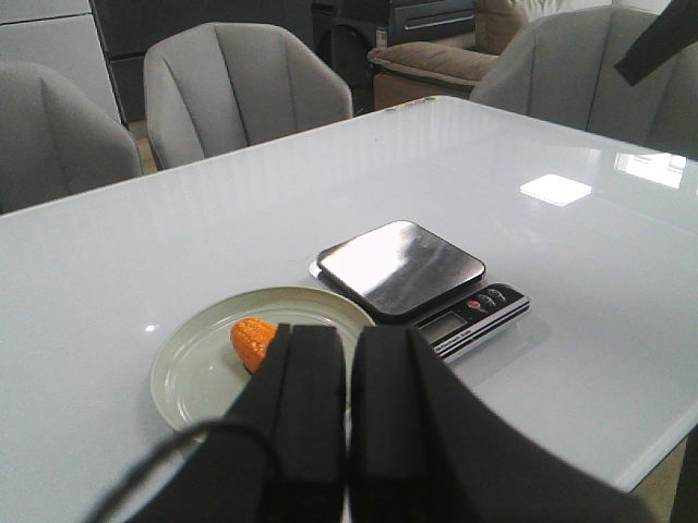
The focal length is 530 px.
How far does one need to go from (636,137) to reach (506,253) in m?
0.653

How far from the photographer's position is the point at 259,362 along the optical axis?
444mm

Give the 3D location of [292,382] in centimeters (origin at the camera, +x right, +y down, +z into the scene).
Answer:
(-1.0, 2.5, 9.1)

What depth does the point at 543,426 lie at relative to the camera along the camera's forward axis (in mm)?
422

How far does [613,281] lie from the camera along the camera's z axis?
0.579 m

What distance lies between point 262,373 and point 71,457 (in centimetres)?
40.8

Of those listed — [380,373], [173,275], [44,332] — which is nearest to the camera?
[380,373]

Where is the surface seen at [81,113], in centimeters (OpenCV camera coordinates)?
(-51.1, -23.5, 102.6)

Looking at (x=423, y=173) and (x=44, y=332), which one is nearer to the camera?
(x=44, y=332)

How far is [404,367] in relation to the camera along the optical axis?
0.098 metres

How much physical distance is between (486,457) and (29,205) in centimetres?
117.8

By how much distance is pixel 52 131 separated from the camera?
3.373 feet

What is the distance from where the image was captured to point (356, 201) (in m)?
0.776

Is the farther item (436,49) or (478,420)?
(436,49)

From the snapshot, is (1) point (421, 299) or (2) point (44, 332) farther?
(2) point (44, 332)

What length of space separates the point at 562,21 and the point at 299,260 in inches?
32.99

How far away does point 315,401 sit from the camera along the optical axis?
0.086m

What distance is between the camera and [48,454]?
42.0 cm

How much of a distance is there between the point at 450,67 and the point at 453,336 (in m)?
1.462

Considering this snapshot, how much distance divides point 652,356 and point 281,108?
1008 millimetres

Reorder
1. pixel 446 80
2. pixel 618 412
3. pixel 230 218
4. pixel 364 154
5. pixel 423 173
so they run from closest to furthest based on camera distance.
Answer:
pixel 618 412 < pixel 230 218 < pixel 423 173 < pixel 364 154 < pixel 446 80

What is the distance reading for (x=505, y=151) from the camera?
90.2 cm

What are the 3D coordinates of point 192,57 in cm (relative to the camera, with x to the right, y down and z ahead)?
(-34.9, -40.0, 119.5)
